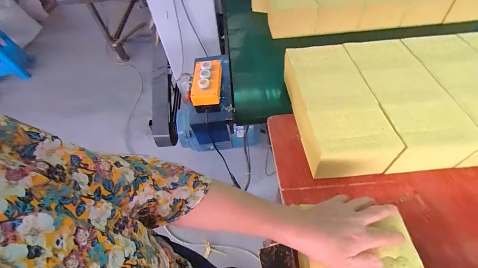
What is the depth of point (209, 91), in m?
0.611
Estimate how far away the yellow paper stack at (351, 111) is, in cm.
58.4
